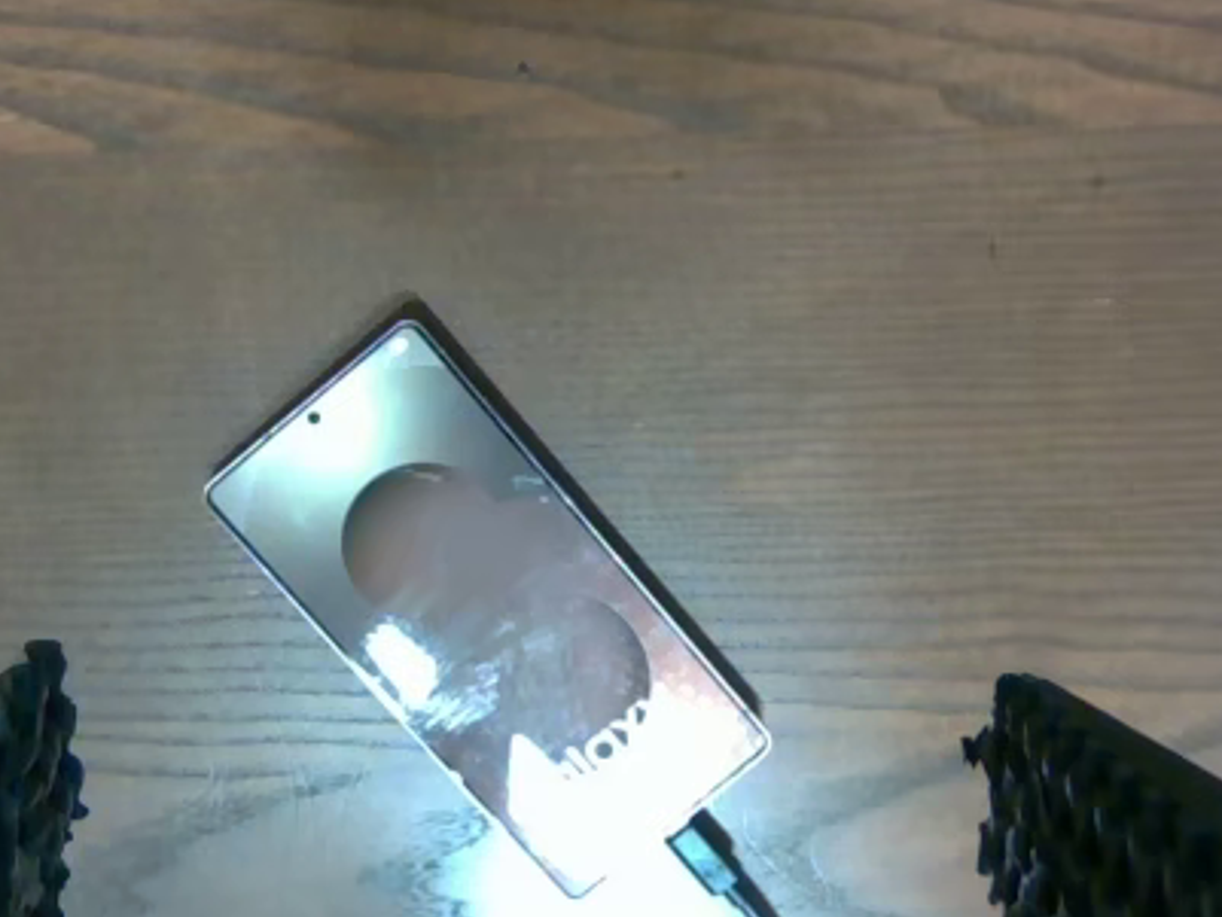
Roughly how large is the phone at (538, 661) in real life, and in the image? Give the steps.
True span ≈ 16.3 cm
Opposite edges: (305, 393), (681, 825)
Span in pixels = √((681 − 305)² + (825 − 393)²) = 573 px
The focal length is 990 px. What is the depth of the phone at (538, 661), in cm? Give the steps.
Depth = focal length × true span ÷ span in pixels = 990 × 16.3 ÷ 573 = 28.2 cm
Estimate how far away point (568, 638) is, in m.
0.28
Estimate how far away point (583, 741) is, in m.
0.28
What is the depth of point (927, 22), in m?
0.28
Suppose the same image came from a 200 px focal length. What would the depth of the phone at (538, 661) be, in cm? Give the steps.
Depth = focal length × true span ÷ span in pixels = 200 × 16.3 ÷ 573 = 5.7 cm
